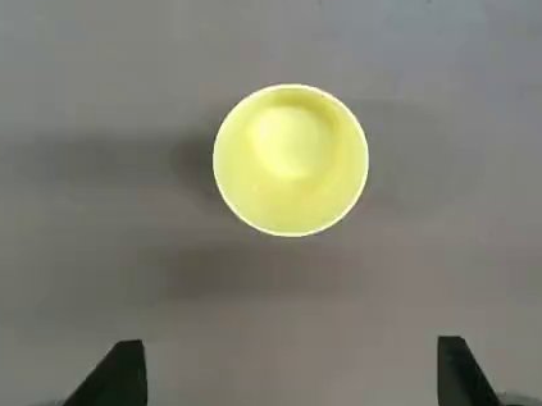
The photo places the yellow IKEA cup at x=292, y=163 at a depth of 0.32m.
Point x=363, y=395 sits 0.36m from the camera.
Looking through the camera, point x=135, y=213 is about 0.34m away.
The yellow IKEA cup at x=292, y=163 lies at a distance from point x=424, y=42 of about 0.11m.
